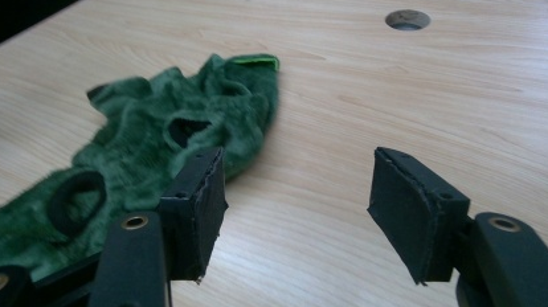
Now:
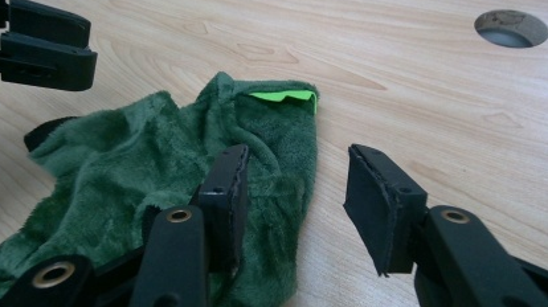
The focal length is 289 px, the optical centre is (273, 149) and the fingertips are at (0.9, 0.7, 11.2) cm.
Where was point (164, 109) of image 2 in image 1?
[176, 76]
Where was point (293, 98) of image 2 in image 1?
[262, 61]
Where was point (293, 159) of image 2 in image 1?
[262, 92]
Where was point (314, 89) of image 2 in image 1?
[276, 57]
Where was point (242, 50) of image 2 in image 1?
[228, 45]
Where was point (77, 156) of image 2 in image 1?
[121, 102]
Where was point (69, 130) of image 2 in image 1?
[116, 85]
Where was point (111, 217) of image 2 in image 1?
[148, 131]
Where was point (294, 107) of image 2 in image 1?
[263, 67]
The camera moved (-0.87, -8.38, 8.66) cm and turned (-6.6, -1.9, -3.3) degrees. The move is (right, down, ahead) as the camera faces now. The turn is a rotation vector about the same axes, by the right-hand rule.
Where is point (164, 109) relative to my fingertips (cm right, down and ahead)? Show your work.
Match in image 1: (176, 76)
Lens distortion: small
With the camera's turn undone = (176, 76) rotated by (6.6, 1.9, 3.3) degrees = (189, 35)
Disparity in y = 35 - 109 = -74 px
Pixels from centre = 35 - 149 = -114 px
Depth = (focal length × move down - pixels from centre × move ahead) / disparity = (289 × (-8.38) - (-114) × 8.66) / (-74) = (-2421.82 - (-987.24)) / (-74) = -1434.58 / (-74) = 19.4 cm
Right of the camera = (x - centre x) × depth / focal length = (164 - 273) × 19.4 / 289 = -7.3 cm
Down from the camera = (y - centre y) × depth / focal length = (109 - 149) × 19.4 / 289 = -2.7 cm
From the fingertips = (right, down, depth) - fingertips = (-7.3, -2.7, 19.4) - (0.9, 0.7, 11.2) = (-8.2, -3.4, 8.2) cm
Would closing now pinch that exact spot? no
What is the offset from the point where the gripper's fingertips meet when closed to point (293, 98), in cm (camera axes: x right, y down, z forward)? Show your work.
Match in image 1: (262, 61)
Lens distortion: small
With the camera's turn undone = (262, 61) rotated by (6.6, 1.9, 3.3) degrees = (278, 23)
Disparity in y = 23 - 98 = -75 px
Pixels from centre = 23 - 149 = -126 px
Depth = (focal length × move down - pixels from centre × move ahead) / disparity = (289 × (-8.38) - (-126) × 8.66) / (-75) = (-2421.82 - (-1091.16)) / (-75) = -1330.66 / (-75) = 17.7 cm
Right of the camera = (x - centre x) × depth / focal length = (293 - 273) × 17.7 / 289 = 1.2 cm
Down from the camera = (y - centre y) × depth / focal length = (98 - 149) × 17.7 / 289 = -3.1 cm
From the fingertips = (right, down, depth) - fingertips = (1.2, -3.1, 17.7) - (0.9, 0.7, 11.2) = (0.3, -3.8, 6.5) cm
Would closing now pinch that exact spot? no
